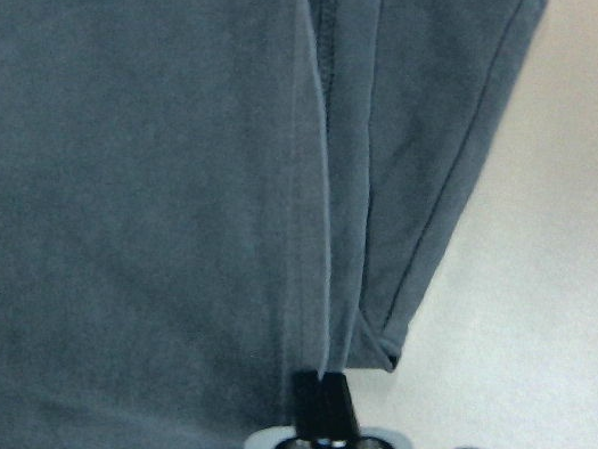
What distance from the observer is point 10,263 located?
0.170 metres

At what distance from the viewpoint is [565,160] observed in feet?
0.689

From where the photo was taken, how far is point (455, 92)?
18.6 cm

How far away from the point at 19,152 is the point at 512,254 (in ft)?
0.589

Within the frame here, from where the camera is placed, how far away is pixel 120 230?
172mm

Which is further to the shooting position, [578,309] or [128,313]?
[578,309]

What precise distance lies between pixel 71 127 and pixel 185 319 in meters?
0.074

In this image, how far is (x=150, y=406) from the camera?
173 millimetres

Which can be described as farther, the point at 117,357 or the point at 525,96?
the point at 525,96

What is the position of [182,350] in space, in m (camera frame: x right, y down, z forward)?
(-0.038, 0.041, 0.173)

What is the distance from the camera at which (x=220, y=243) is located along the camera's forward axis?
6.81 inches

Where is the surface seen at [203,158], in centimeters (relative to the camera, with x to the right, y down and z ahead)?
(-3.2, -2.2, 17.3)

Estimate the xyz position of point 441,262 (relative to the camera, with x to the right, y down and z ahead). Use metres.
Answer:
(0.052, 0.014, 0.197)

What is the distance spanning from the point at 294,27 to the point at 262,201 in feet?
0.189

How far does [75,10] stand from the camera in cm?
17.2

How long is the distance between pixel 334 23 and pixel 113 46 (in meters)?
0.074

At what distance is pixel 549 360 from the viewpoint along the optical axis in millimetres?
206

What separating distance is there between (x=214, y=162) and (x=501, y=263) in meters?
0.114

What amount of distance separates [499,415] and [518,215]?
0.248 feet

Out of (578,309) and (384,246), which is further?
(578,309)

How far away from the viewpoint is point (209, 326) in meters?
0.173
